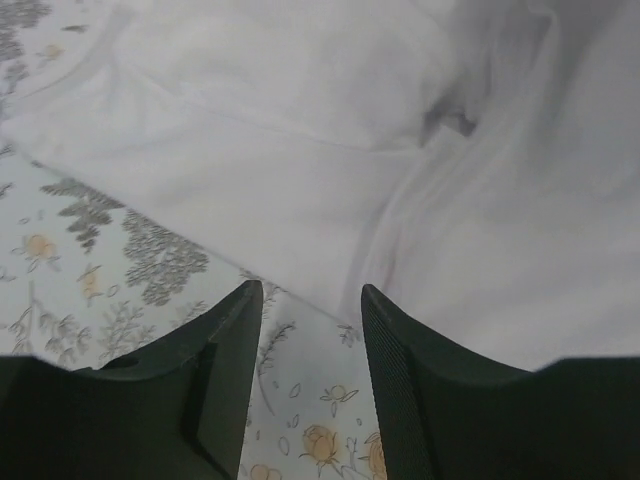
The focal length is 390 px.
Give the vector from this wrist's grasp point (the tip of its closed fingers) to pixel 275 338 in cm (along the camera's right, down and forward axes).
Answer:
(-1.9, 3.4, 6.8)

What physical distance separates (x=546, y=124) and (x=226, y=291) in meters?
0.193

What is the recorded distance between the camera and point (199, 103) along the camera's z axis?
232mm

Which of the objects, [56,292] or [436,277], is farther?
[56,292]

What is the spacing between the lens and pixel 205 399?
0.257 ft

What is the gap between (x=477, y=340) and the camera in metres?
0.200

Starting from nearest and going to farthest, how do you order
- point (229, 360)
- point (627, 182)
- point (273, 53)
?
1. point (229, 360)
2. point (627, 182)
3. point (273, 53)

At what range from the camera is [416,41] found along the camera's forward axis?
21.4 cm

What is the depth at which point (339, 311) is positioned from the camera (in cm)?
21.3

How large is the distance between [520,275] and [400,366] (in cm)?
14.5

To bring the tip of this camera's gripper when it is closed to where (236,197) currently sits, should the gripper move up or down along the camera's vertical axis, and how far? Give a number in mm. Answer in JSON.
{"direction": "up", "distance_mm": 44}

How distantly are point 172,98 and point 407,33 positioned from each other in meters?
0.141

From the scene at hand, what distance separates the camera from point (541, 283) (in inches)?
7.77

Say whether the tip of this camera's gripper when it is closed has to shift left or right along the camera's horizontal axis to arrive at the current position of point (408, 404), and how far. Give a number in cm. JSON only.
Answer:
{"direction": "right", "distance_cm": 2.0}

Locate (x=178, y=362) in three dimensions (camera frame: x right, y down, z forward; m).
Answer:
(-0.025, 0.023, 0.074)

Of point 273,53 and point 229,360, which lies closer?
point 229,360

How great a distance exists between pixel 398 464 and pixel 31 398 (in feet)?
0.252

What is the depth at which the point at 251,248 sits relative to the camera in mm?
222

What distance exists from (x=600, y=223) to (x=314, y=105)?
16.1 cm

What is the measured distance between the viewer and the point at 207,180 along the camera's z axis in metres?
0.228

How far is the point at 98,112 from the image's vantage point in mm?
242

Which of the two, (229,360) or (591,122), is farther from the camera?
(591,122)

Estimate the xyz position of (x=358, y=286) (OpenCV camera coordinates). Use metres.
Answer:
(0.025, 0.023, 0.212)

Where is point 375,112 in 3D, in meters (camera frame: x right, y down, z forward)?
(0.035, -0.072, 0.215)

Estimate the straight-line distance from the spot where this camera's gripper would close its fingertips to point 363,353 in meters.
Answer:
0.078

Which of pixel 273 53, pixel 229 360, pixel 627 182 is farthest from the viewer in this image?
pixel 273 53

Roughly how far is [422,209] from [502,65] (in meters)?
0.087
